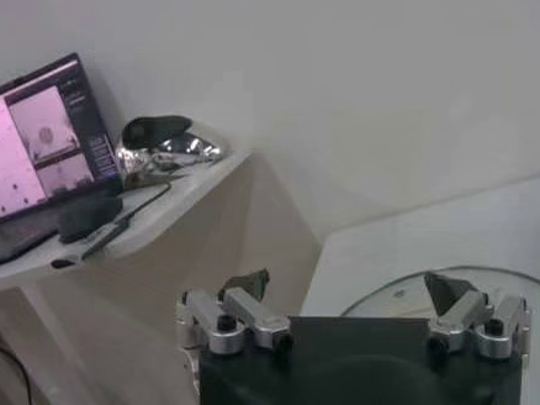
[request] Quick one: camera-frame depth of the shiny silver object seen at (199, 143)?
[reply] Approximately 68.8 cm.
